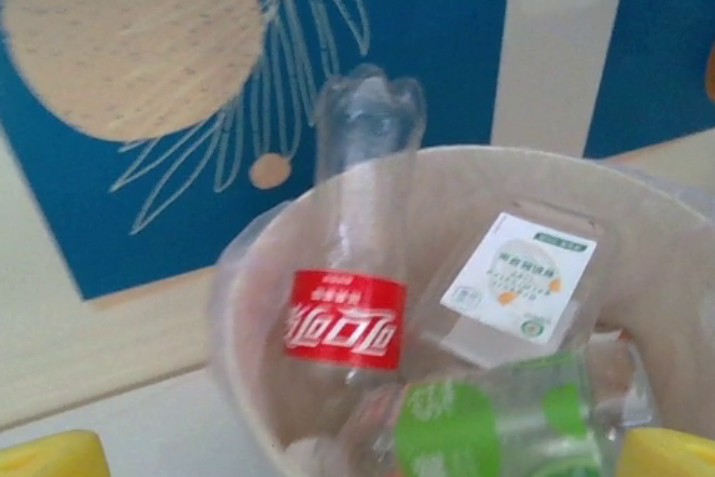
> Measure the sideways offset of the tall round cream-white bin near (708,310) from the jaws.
Right by 7.3 in
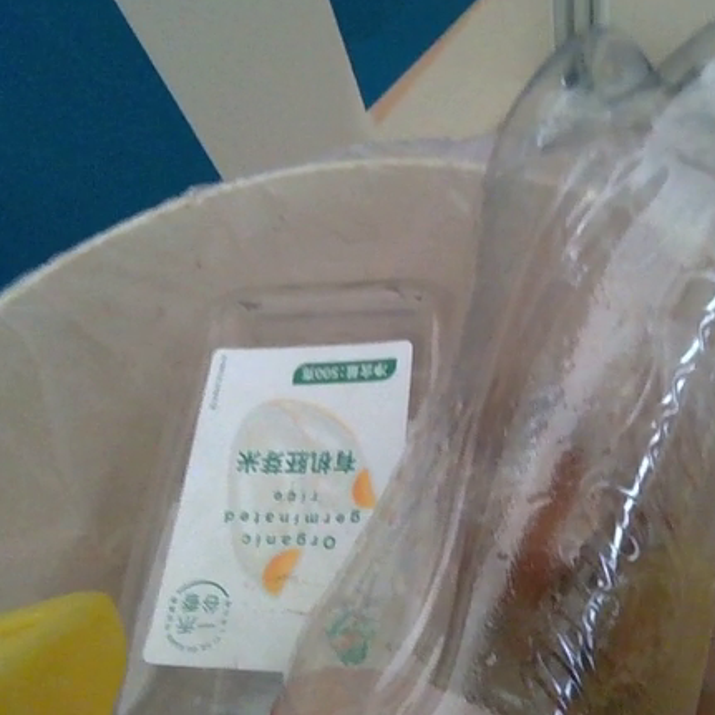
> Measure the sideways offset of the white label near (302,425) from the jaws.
Left by 1.3 in
